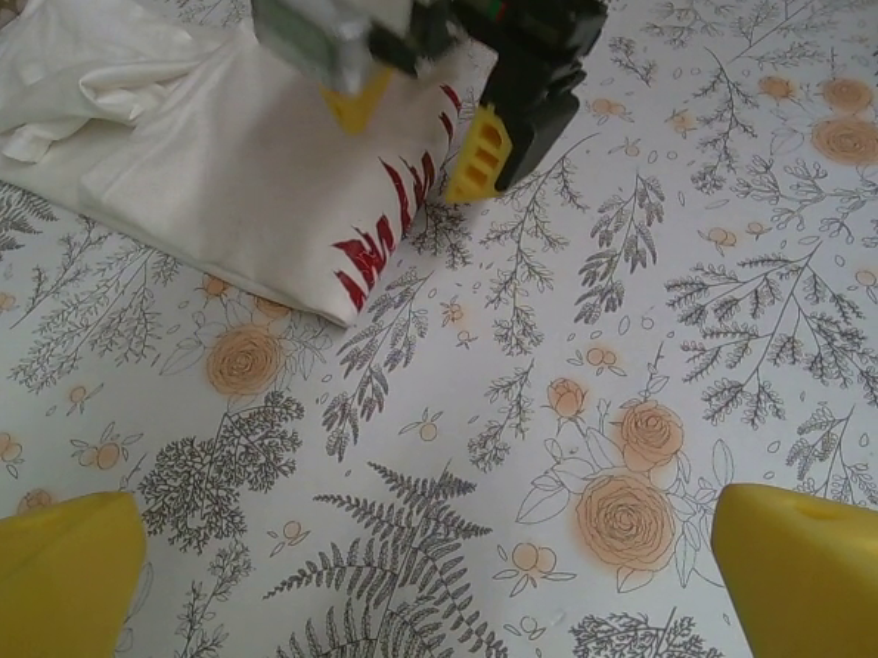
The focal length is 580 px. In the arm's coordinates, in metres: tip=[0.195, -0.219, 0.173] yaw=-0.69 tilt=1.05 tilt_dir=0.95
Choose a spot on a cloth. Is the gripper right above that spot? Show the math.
Cloth: pixel (155, 126)
Where the gripper would land: (474, 615)
Offset right in the picture ≈ -0.185 m
Offset up in the picture ≈ 0.276 m
Picture right, in the arm's axes = (cos(yaw), sin(yaw)) = (cos(-0.69), sin(-0.69)) = (0.771, -0.637)
Picture up, in the arm's axes = (-sin(yaw), cos(yaw)) = (0.637, 0.771)
Move = offset right × picture right + offset up × picture up = -0.185 × (0.771, -0.637) + 0.276 × (0.637, 0.771) = (0.033, 0.331) m
Goal = tip + move = (0.195, -0.219) + (0.033, 0.331) = (0.228, 0.112) m
Length of the move = √(0.033² + 0.331²) = 0.333 m
Lined up (within 0.02 m)? 0.333 ≥ 0.02, so no
